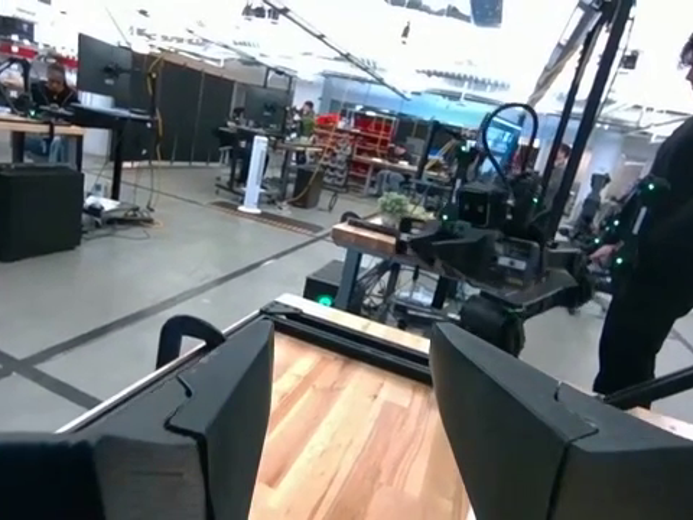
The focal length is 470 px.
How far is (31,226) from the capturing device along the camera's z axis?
270.1cm

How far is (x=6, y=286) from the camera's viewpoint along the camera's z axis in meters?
2.384

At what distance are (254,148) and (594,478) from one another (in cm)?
501.0

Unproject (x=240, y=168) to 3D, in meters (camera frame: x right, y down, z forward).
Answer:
(-1.246, -1.071, 5.408)

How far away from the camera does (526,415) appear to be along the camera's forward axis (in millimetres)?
70

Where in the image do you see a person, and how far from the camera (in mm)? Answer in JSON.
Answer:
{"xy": [690, 217], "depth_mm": 1427}

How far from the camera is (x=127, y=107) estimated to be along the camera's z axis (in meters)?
3.588

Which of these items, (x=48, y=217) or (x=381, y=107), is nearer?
(x=48, y=217)

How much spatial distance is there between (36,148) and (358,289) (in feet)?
9.422

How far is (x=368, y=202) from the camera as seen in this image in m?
5.355

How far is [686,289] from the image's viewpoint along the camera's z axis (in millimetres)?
1478

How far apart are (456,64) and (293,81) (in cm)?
169.9

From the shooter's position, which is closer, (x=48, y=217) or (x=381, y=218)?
(x=381, y=218)

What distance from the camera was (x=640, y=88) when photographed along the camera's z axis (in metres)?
4.300

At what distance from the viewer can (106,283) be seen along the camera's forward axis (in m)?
2.696

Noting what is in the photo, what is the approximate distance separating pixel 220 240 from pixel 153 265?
2.753 feet

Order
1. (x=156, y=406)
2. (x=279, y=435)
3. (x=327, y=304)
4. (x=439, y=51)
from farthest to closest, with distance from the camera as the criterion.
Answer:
1. (x=439, y=51)
2. (x=327, y=304)
3. (x=279, y=435)
4. (x=156, y=406)

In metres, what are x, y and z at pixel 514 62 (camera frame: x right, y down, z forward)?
(1.619, -1.907, 4.624)
